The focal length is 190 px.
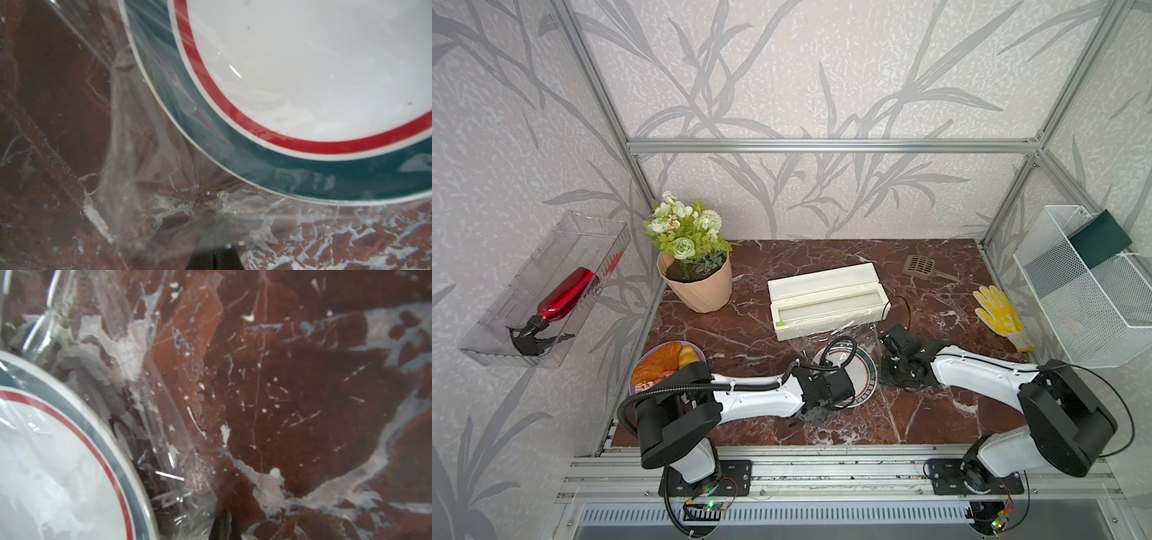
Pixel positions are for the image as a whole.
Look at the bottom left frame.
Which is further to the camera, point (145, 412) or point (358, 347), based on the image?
point (145, 412)

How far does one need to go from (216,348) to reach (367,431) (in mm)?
73

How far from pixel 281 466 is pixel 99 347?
0.344 feet

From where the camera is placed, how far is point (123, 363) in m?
0.096

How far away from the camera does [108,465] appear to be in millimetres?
96

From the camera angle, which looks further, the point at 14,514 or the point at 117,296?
the point at 14,514

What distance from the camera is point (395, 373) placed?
7.1 cm

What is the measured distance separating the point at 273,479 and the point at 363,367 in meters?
0.059

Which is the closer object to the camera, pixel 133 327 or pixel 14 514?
pixel 133 327

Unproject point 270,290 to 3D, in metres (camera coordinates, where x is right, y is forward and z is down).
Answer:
(0.022, 0.078, -0.043)

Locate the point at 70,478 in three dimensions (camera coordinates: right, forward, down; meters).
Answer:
(-0.083, 0.108, 0.039)

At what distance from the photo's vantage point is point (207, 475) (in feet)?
0.309

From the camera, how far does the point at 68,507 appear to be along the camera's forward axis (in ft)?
0.372

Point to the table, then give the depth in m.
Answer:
(338, 394), 0.076 m

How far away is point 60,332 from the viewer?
10.2 cm

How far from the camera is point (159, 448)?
98mm

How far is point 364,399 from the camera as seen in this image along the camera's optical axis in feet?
0.245

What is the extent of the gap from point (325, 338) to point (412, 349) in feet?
0.102
